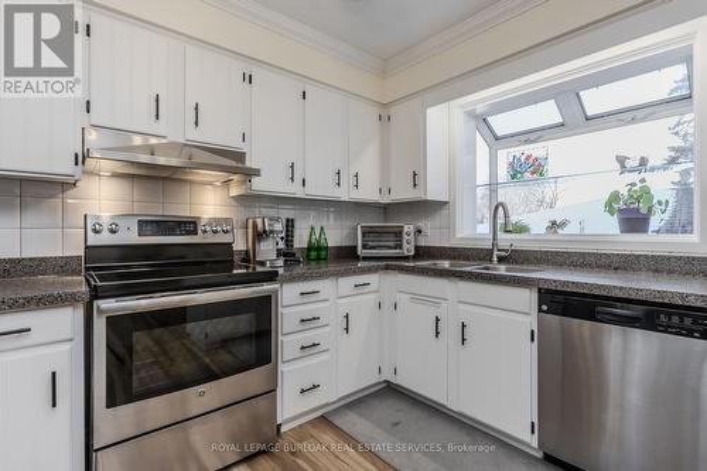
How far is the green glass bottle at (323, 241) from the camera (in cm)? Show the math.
Edge pixels: (322, 226), (322, 260)
Actual span ~ 27.0 cm
Span in the image = 260 - 226 = 34 px
Focal length ~ 350 px
Depth = focal length * actual span / span in the image = 350 * 27.0 / 34 = 277.9 cm
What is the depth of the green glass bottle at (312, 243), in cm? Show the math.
Edge pixels: (312, 225), (311, 261)
Actual span ~ 27.9 cm
Span in the image = sqrt((312 - 311)**2 + (261 - 225)**2) = 36 px
Depth = focal length * actual span / span in the image = 350 * 27.9 / 36 = 271.2 cm
